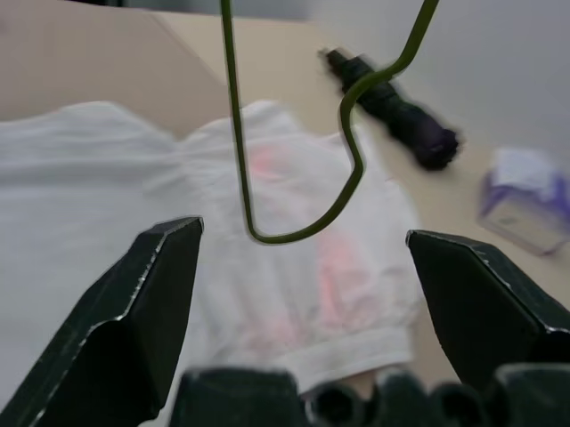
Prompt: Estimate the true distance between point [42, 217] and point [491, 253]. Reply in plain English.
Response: The vector from point [42, 217] to point [491, 253] has a length of 297mm.

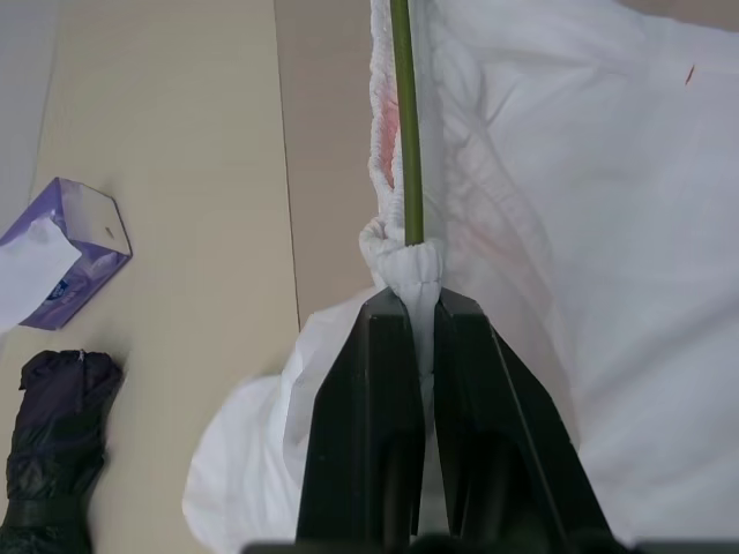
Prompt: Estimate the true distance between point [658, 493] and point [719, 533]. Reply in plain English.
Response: The vector from point [658, 493] to point [719, 533] has a length of 24mm.

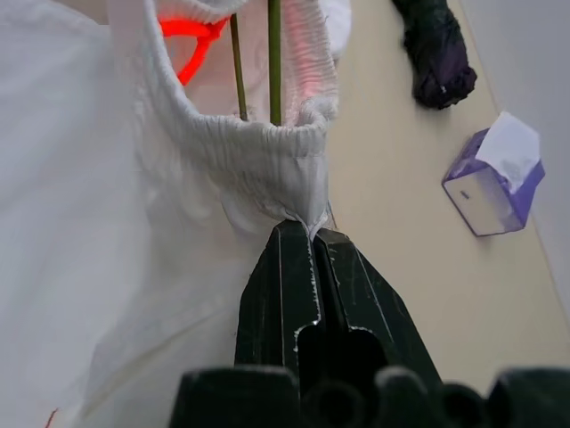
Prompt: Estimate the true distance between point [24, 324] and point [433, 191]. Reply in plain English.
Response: The vector from point [24, 324] to point [433, 191] has a length of 408mm.

